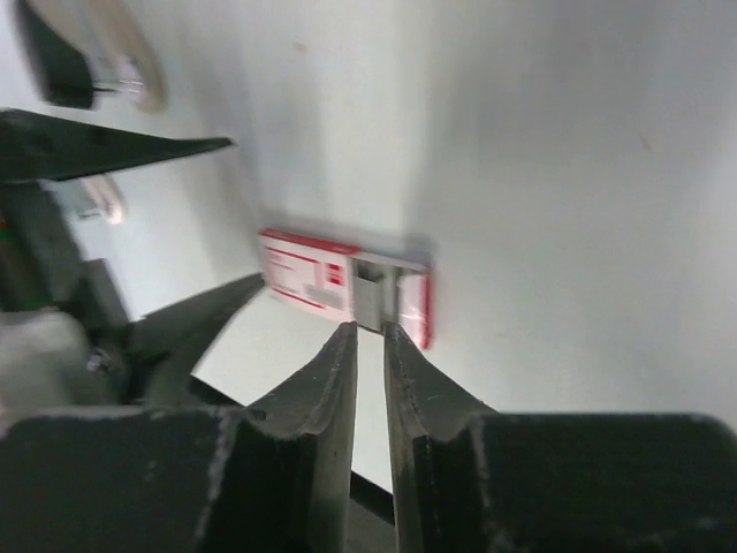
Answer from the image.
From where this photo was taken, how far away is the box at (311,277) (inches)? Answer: approximately 8.8 in
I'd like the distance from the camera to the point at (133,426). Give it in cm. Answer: approximately 3.4 cm
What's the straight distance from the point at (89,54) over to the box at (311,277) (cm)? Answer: approximately 18.6 cm
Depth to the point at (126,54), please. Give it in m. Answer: approximately 0.270 m
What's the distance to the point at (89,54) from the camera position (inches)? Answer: approximately 10.0 in
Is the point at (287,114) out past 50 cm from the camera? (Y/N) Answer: N
